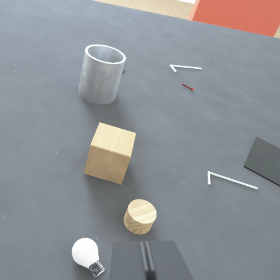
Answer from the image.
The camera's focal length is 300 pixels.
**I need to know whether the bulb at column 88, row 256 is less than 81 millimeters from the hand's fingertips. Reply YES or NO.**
NO

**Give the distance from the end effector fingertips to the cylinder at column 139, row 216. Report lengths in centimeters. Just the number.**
22.4

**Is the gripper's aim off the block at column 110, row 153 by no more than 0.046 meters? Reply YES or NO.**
YES

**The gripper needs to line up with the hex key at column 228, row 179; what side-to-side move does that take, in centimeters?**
15.7 right

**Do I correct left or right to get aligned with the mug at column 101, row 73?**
left

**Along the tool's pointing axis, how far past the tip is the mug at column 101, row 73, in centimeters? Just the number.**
39.6

